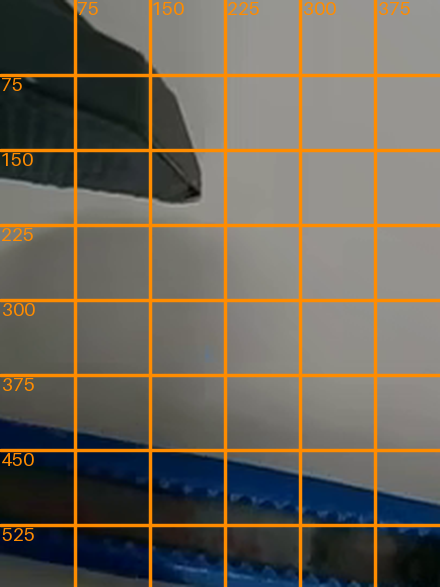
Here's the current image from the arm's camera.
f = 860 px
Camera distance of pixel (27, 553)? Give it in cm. 9.5
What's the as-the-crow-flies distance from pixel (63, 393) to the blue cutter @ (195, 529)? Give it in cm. 2.5
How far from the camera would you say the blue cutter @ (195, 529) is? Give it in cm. 9.9
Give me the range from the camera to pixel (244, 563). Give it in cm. 10.0
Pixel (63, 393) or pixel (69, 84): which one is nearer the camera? pixel (69, 84)
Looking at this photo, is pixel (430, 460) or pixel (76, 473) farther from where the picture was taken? pixel (430, 460)
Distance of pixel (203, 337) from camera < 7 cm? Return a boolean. False
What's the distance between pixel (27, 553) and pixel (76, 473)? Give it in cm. 1.0
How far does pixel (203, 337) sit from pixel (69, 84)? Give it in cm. 5.2
